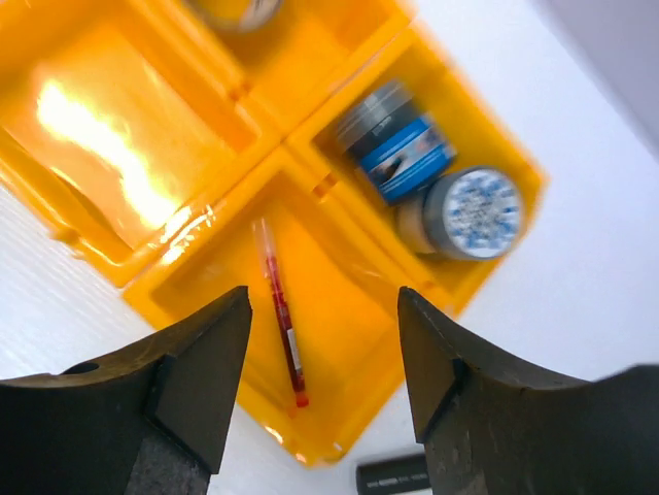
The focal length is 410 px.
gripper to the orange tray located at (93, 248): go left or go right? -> To reach the orange tray located at (93, 248), the hand has to go left.
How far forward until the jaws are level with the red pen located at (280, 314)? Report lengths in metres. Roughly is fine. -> The remaining forward travel before the fingers are even with the red pen located at (280, 314) is 0.07 metres.
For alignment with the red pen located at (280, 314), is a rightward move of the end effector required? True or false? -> false
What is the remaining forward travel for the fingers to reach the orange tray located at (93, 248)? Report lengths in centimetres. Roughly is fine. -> Counting only the direction the gripper points, the orange tray located at (93, 248) is ahead of the jaw tips by 4 centimetres.
